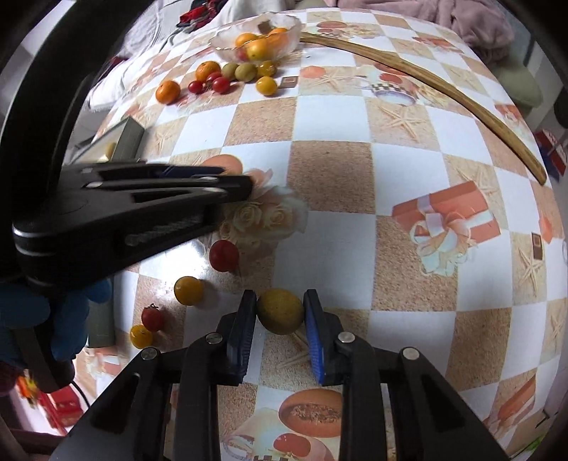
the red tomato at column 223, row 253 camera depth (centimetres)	14.0
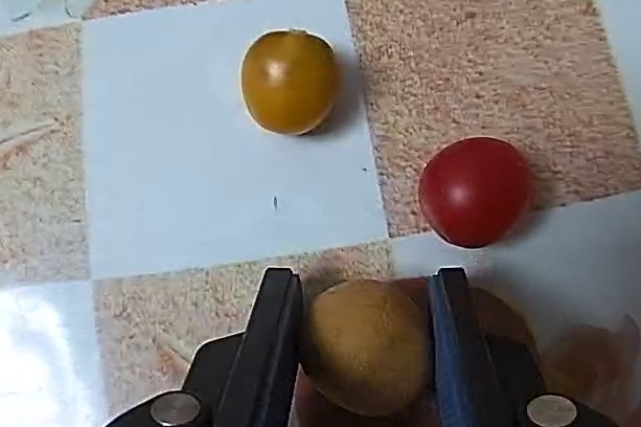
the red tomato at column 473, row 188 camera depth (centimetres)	12.6
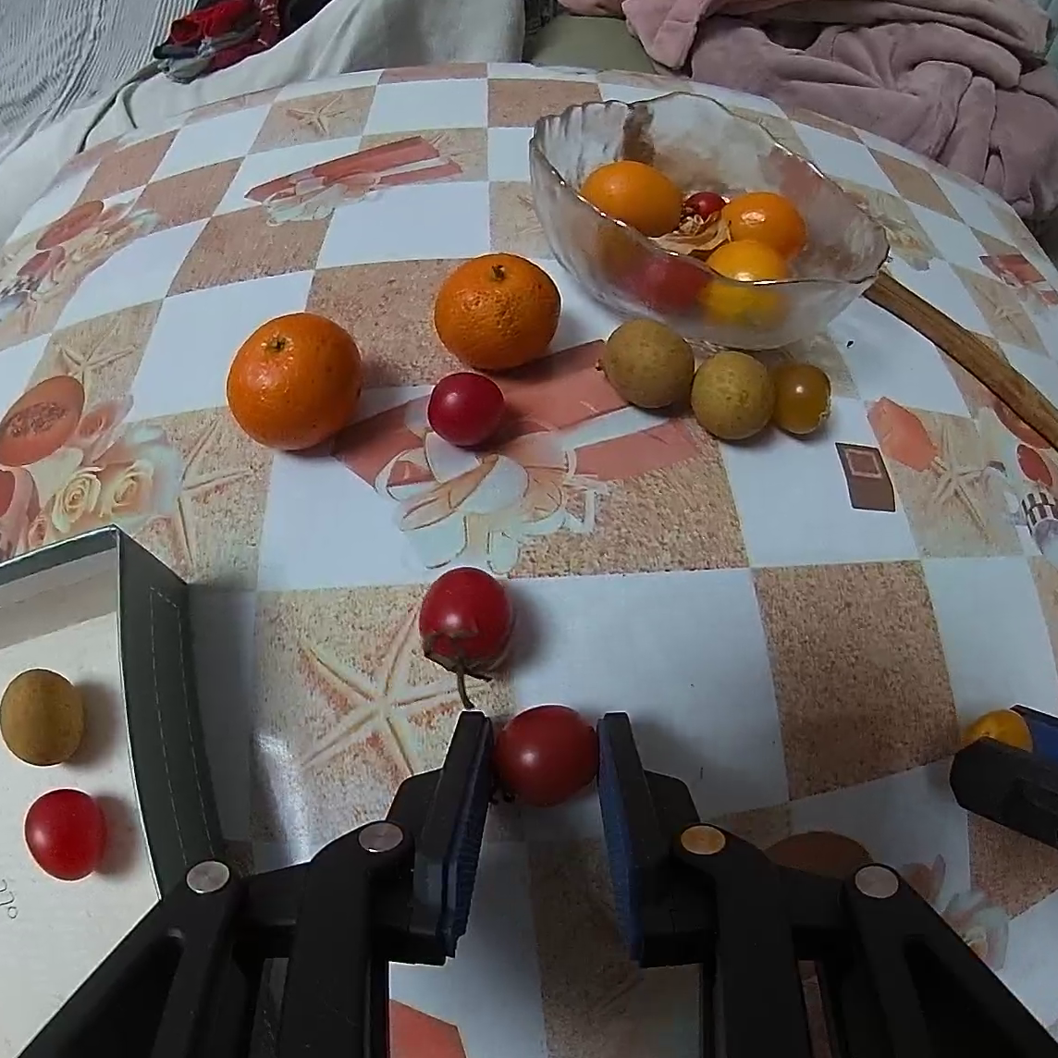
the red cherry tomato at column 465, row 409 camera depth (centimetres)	14.4
